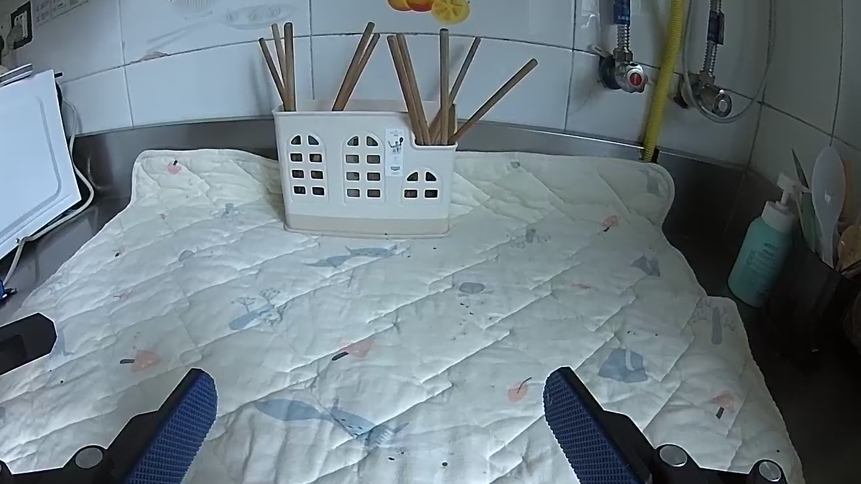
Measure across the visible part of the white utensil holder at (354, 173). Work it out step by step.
Actual size ~ 18.9 cm
Edges: (280, 167), (453, 167)
Apparent size = 453 - 280 = 173 px
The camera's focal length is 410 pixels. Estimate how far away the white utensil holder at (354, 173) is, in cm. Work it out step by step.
Depth = focal length * actual size / apparent size = 410 * 18.9 / 173 = 44.8 cm
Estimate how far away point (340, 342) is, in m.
0.314
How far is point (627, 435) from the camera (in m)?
0.067
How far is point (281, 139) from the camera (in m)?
0.415
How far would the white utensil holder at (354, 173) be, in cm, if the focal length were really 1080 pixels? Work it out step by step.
Depth = focal length * actual size / apparent size = 1080 * 18.9 / 173 = 118.0 cm
